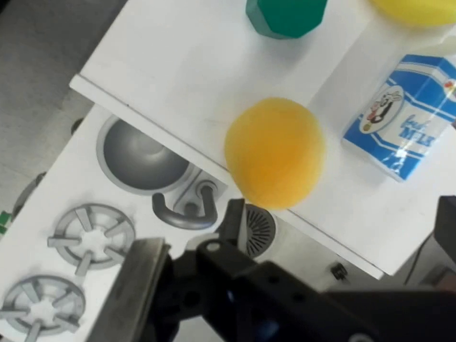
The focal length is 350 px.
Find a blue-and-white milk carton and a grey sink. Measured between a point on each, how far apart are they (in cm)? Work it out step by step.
Blue-and-white milk carton: pixel (410, 116), depth ≈ 22.1 cm
Grey sink: pixel (134, 145), depth ≈ 63.0 cm
Offset across the image ≈ 34.4 cm
Depth offset = 63.0 - 22.1 = 40.9 cm
Total distance = √(offset across the image² + depth offset²) = √(34.4² + 40.9²) = 53.4 cm
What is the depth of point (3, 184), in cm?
101.2
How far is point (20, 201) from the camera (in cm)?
70.0
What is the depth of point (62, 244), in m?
0.614
